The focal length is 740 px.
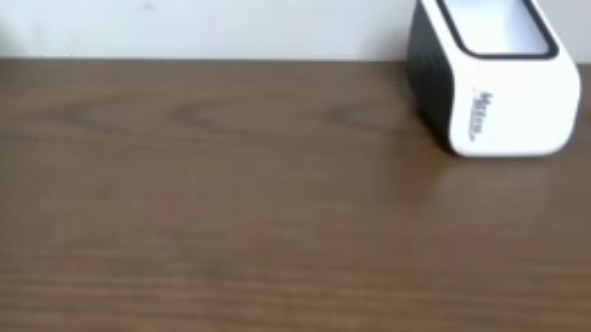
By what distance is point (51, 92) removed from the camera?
0.542m

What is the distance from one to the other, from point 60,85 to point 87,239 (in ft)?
0.653

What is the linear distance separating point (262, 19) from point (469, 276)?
0.985ft

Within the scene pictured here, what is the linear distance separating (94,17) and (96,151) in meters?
0.162

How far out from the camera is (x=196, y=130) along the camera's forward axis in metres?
0.514

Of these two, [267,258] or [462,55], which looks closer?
[267,258]

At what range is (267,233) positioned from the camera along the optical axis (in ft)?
1.378

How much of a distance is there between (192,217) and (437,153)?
0.189 meters

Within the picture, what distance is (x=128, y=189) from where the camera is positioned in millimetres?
442

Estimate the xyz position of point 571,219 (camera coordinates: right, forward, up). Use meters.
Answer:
(0.164, 0.474, -0.032)

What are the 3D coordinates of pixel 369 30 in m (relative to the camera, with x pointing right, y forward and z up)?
(0.060, 0.645, 0.115)

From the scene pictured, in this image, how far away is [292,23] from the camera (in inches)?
24.64

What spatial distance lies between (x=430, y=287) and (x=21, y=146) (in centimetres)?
27.0

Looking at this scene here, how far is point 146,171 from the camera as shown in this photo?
0.462 m

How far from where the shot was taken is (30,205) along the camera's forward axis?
41.5cm

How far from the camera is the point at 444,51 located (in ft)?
1.681

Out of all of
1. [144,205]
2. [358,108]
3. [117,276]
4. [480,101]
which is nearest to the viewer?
[117,276]

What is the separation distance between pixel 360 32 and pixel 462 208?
0.747ft

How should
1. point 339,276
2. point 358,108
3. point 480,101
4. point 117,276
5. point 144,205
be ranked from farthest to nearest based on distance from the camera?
point 358,108
point 480,101
point 144,205
point 339,276
point 117,276

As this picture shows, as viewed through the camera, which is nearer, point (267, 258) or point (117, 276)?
point (117, 276)

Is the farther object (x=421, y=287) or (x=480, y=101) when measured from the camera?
(x=480, y=101)

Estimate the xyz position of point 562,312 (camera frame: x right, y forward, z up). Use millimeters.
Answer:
(132, 395, -74)

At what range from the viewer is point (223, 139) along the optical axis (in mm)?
509
